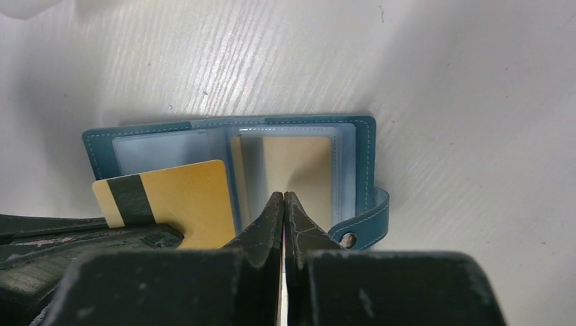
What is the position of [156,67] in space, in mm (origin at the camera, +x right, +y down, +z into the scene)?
(-71, -53, 160)

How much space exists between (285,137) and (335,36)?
0.056 meters

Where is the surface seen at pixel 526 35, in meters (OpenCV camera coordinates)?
(0.108, -0.058, 0.131)

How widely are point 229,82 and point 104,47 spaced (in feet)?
0.238

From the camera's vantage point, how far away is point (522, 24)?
0.130 metres

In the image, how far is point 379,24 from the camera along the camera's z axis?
0.138m

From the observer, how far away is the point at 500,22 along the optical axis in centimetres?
13.1

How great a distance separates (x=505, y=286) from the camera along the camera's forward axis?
178 mm

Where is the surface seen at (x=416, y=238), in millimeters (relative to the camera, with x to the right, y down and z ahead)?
(78, 45, 175)

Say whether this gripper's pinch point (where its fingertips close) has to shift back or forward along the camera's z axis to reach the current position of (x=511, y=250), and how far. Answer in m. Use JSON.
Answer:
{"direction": "forward", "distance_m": 0.019}

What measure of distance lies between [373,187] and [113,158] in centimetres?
14.3

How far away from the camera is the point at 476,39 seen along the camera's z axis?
134 millimetres

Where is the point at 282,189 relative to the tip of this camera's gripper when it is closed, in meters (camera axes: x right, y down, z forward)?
(-0.001, -0.002, 0.015)

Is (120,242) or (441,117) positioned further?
(441,117)

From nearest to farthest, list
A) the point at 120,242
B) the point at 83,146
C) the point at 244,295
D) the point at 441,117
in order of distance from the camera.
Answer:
the point at 244,295
the point at 120,242
the point at 441,117
the point at 83,146

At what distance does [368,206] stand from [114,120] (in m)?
0.157

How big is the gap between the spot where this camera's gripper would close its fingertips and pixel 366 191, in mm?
46

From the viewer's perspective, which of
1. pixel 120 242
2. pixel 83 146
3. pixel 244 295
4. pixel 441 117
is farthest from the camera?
pixel 83 146

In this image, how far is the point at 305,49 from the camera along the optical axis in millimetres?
146

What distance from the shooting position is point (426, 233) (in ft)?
0.566

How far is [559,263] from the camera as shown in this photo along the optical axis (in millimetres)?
167

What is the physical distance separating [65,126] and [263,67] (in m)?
0.132

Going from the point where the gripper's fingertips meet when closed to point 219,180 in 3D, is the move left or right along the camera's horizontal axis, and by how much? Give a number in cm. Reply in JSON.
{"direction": "left", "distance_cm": 2.9}

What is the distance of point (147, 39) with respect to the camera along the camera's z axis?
15.5 cm

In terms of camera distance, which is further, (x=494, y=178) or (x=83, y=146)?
(x=83, y=146)

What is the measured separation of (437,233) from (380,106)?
8.4 cm
